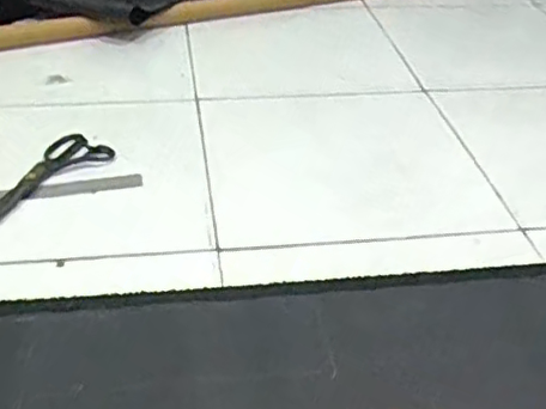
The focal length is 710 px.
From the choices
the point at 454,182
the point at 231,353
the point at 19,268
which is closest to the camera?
the point at 231,353

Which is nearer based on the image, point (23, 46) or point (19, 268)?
point (19, 268)

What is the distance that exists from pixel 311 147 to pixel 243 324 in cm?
51.4

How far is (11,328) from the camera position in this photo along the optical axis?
73.4 cm

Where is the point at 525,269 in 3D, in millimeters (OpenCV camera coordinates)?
(304, 79, 850)

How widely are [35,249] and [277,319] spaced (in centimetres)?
30.8

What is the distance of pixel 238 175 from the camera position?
3.998ft

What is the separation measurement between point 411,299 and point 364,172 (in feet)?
1.471

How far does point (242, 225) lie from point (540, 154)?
1.746 feet

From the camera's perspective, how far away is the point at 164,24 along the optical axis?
1397 mm

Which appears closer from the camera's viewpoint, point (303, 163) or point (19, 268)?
point (19, 268)

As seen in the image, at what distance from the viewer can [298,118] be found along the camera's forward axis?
3.871ft

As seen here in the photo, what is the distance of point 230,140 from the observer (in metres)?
1.191

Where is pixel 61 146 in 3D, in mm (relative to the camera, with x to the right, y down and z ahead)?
(-299, -82, 1005)

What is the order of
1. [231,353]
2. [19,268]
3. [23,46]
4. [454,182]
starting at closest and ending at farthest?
[231,353]
[19,268]
[454,182]
[23,46]

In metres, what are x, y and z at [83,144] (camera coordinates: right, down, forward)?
(-0.273, -0.087, 1.021)

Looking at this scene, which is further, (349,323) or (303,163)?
(303,163)

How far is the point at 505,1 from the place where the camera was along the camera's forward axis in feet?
5.311

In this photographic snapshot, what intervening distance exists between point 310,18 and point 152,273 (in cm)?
81.3

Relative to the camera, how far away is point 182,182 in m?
0.959

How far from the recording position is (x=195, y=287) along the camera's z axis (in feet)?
2.704

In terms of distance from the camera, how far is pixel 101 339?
725 millimetres

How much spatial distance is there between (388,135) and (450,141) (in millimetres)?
100
